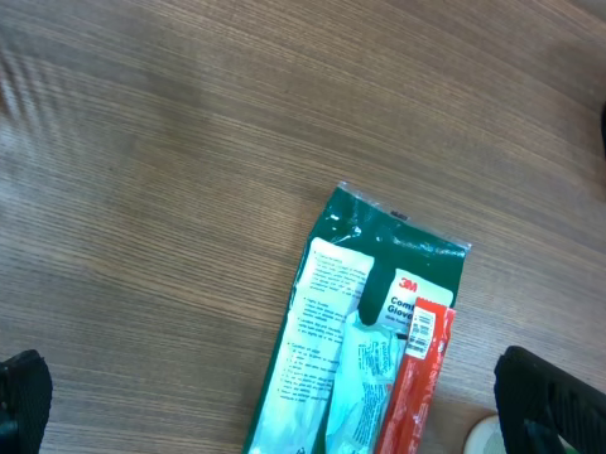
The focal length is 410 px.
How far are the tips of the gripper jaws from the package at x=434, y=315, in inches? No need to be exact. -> Around 10 in, I'd say.
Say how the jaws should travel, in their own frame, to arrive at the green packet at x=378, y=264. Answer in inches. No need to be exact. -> Shift 3 in right, 4 in down and 8 in forward.
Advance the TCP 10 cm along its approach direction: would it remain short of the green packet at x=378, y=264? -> yes
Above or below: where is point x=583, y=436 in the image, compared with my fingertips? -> Point x=583, y=436 appears below the fingertips in the image.
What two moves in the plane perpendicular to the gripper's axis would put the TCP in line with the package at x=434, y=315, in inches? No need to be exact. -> To center the package at x=434, y=315 on the tool axis, the gripper moves 5 in right and 5 in down.
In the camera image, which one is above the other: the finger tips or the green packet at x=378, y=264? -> The green packet at x=378, y=264 appears above the finger tips in the camera image.
